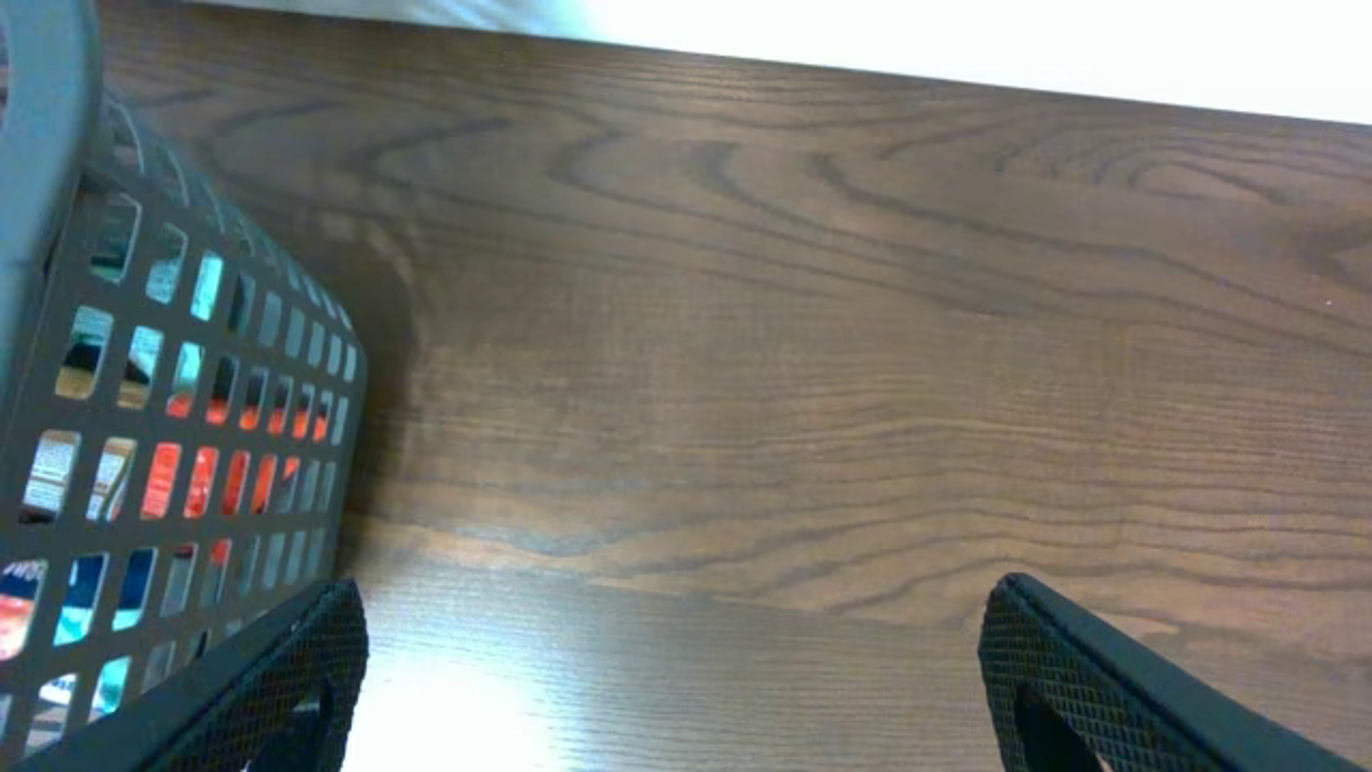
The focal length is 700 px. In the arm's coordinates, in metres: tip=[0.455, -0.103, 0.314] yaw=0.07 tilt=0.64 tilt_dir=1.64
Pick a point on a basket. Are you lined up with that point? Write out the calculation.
Basket: pixel (183, 363)
Where the gripper would land if it went straight down: (682, 557)
Gap right in the image ≈ -0.173 m
Gap up in the image ≈ 0.070 m
Image right, in the arm's axes = (cos(yaw), sin(yaw)) = (cos(0.07), sin(0.07)) = (0.998, 0.070)
Image up, in the arm's axes = (-sin(yaw), cos(yaw)) = (-0.070, 0.998)
Move = gap right * image right + gap up * image up = -0.173 * (0.998, 0.070) + 0.070 * (-0.070, 0.998) = (-0.178, 0.058) m
Goal = tip + move = (0.455, -0.103) + (-0.178, 0.058) = (0.277, -0.045) m
Distance to move = sqrt((-0.178)^2 + 0.058^2) = 0.187 m
Lined up (within 0.02 m)? 0.187 >= 0.02, so no
